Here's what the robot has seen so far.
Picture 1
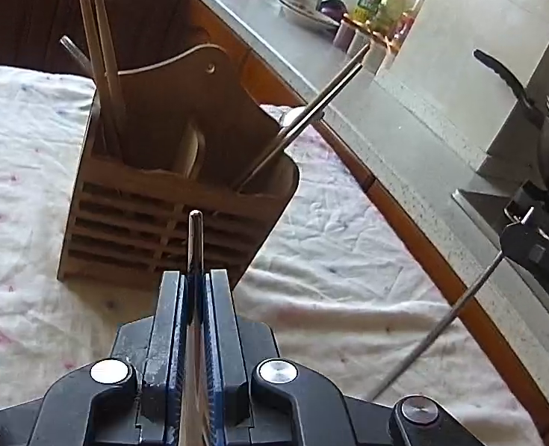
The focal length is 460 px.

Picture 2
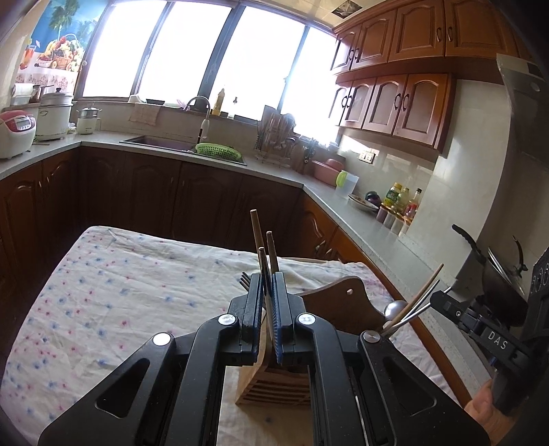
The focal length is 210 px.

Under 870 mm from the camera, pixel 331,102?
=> no
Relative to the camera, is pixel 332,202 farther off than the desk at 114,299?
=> yes
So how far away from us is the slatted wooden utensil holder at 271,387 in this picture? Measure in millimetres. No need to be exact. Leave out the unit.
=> 158
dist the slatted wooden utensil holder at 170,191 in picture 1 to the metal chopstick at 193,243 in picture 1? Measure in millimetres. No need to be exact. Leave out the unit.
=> 164
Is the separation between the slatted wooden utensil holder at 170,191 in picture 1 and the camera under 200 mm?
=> no
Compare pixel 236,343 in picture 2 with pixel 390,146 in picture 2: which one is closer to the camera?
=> pixel 236,343 in picture 2
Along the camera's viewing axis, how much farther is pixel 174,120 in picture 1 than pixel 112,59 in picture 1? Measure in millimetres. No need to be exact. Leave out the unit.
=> 67
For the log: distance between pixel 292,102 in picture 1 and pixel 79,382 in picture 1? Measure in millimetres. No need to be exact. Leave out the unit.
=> 807
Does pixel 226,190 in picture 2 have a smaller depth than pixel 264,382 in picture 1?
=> no
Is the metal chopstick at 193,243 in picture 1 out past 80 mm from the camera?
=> yes
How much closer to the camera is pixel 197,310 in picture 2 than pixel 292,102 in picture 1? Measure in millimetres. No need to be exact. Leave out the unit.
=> 529
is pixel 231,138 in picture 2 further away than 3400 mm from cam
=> no
